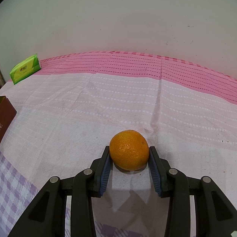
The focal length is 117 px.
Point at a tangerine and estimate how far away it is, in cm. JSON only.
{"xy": [129, 149], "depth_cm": 9.5}
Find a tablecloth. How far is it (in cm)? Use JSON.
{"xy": [111, 97], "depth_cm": 18.6}
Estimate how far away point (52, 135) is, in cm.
13.8
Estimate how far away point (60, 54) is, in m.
0.367
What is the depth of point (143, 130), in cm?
14.3
